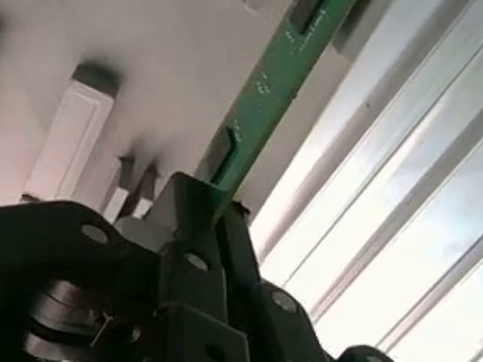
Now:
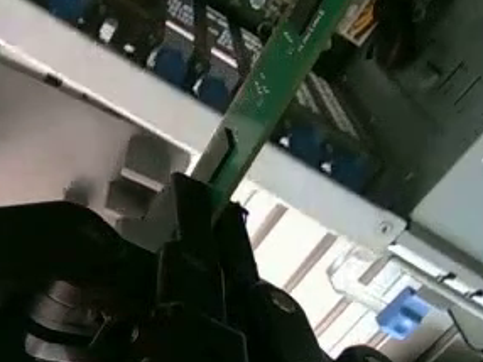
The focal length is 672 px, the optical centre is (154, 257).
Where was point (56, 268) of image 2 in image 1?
on the gripper
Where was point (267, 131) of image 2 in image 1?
moved
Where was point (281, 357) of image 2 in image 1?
on the gripper
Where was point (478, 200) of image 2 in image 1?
out of view
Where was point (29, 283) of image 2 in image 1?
on the gripper
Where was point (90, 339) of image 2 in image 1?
on the gripper
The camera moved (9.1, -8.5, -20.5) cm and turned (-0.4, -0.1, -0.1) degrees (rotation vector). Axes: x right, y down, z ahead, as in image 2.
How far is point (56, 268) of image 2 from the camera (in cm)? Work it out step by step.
Match in image 1: it moves with the camera, so can't triangulate
Depth ≈ 10.5 cm
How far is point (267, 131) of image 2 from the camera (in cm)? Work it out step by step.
Match in image 1: it moved, so can't triangulate
Depth ≈ 15.6 cm
